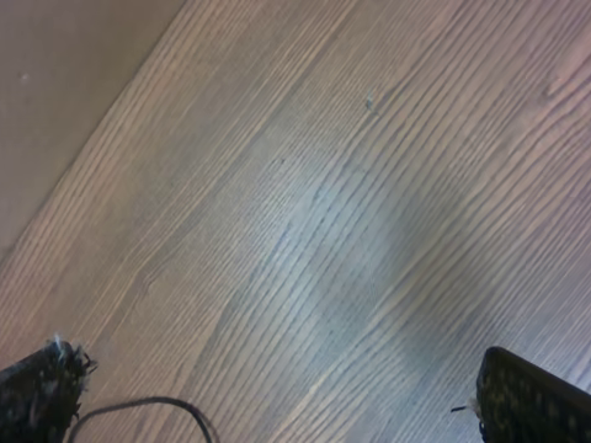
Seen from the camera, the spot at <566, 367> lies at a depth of 0.360 m.
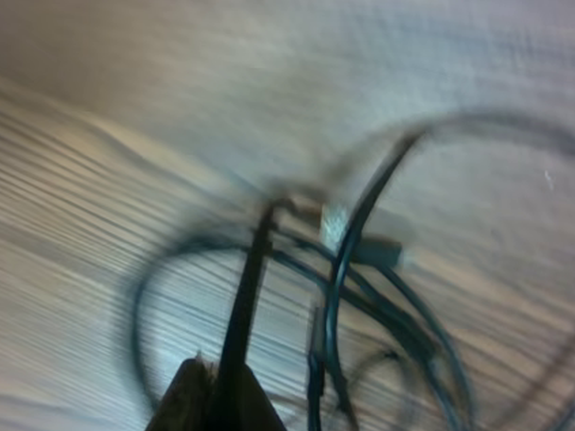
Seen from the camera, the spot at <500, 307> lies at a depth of 0.215 m.
